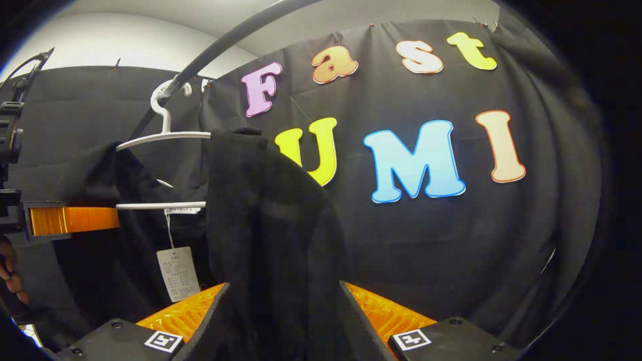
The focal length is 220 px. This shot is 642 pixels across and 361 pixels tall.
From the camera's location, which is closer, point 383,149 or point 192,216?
point 192,216

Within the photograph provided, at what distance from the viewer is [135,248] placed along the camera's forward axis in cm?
19.2

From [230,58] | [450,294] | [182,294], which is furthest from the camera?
[230,58]

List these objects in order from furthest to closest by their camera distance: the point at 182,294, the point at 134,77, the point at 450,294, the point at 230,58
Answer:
1. the point at 230,58
2. the point at 134,77
3. the point at 450,294
4. the point at 182,294

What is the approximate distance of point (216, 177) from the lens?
0.688 ft

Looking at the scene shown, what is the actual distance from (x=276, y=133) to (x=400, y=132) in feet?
1.84

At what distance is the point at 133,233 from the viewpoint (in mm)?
197

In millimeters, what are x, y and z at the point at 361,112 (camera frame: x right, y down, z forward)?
(175, -318, 838)

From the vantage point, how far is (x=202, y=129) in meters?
1.05

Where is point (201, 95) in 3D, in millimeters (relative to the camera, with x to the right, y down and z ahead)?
(-712, -623, 1086)

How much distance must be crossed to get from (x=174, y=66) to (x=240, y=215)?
2.73 m

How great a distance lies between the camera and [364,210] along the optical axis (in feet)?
2.62

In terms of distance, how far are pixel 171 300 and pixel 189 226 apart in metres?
0.13

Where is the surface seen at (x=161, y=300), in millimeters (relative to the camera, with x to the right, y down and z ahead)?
(-218, 194, 193)

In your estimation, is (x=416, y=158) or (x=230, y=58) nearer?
(x=416, y=158)

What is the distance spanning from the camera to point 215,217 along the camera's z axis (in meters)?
0.20

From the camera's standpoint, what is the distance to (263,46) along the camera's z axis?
8.034 feet

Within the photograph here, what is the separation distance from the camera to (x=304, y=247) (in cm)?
24.5

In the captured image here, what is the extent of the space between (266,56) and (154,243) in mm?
1253

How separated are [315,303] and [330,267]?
0.187ft

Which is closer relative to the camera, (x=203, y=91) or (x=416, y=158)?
(x=416, y=158)

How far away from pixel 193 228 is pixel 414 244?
2.384 ft

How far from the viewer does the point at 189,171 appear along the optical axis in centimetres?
97.6
